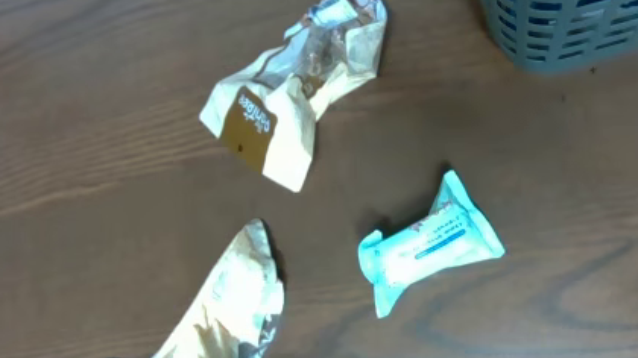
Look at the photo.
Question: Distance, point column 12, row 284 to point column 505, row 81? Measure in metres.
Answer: About 0.573 m

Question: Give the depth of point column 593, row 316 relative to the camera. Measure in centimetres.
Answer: About 39.0 cm

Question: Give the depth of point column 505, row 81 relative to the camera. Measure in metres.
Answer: About 0.466 m

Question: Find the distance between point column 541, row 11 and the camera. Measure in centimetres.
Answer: About 33.2 cm

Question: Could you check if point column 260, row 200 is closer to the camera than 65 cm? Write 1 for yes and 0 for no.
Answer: 1

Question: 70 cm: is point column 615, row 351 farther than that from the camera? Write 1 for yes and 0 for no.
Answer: 0

